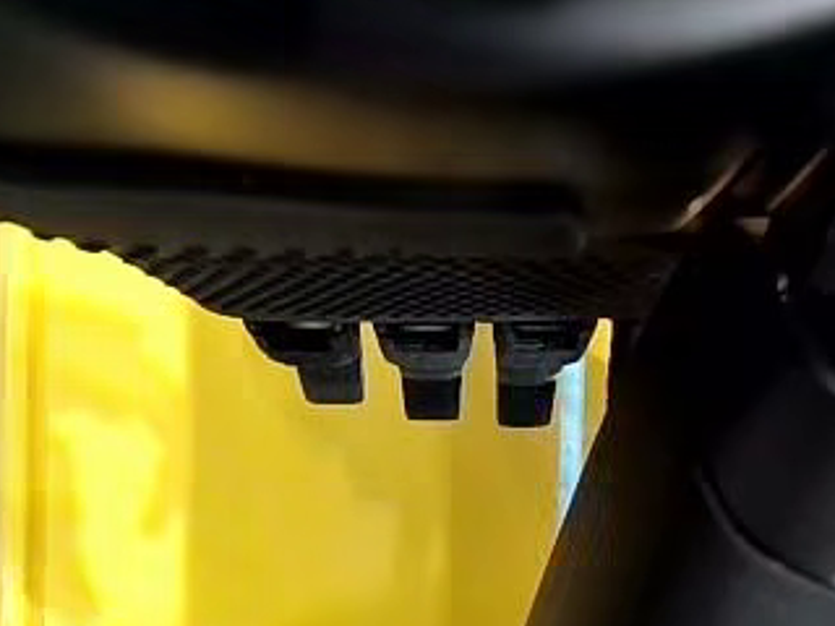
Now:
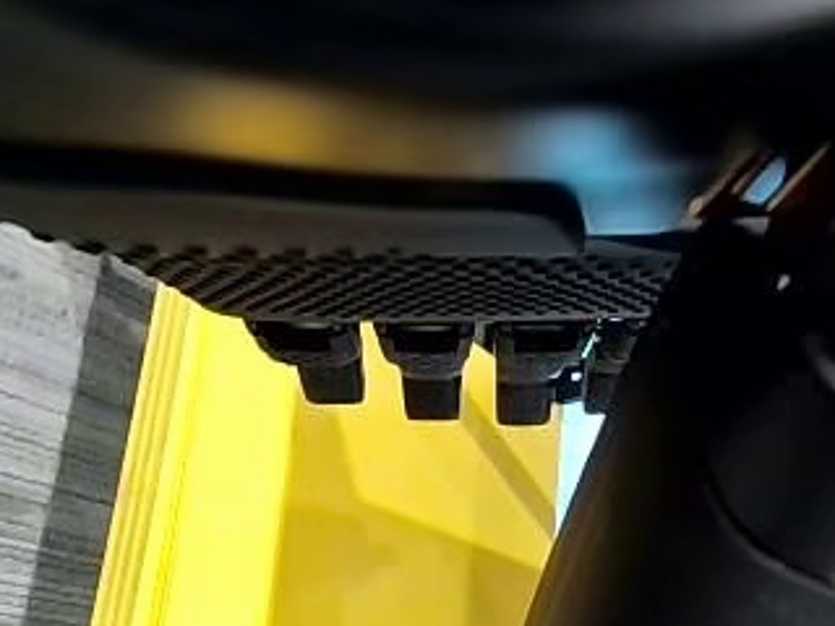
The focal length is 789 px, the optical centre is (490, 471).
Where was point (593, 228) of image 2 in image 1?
on the gripper
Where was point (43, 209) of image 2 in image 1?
on the gripper
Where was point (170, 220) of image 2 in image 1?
on the gripper
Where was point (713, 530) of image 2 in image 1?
on the gripper
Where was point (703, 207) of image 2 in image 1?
on the gripper
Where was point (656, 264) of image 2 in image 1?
on the gripper
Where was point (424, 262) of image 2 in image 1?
on the gripper
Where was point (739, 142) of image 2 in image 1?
on the gripper
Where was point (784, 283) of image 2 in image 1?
on the gripper
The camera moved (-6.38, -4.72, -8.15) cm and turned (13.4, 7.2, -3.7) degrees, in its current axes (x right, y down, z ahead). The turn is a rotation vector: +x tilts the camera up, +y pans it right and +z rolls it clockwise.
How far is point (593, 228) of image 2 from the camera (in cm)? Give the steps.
Match in image 1: it moves with the camera, so can't triangulate
Depth by eye ≈ 6.5 cm
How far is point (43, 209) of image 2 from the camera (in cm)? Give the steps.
Match in image 1: it moves with the camera, so can't triangulate
Depth by eye ≈ 6.2 cm
